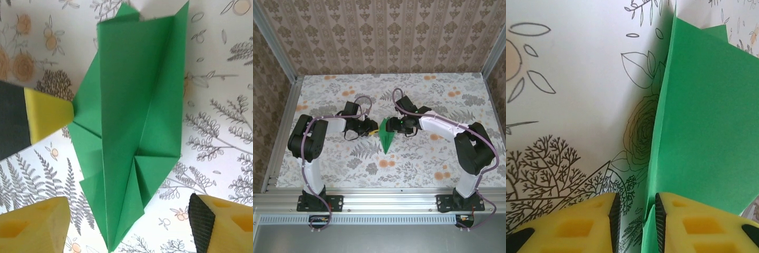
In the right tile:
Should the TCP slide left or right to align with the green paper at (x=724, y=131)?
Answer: From the hand's current position, the green paper at (x=724, y=131) is to the right.
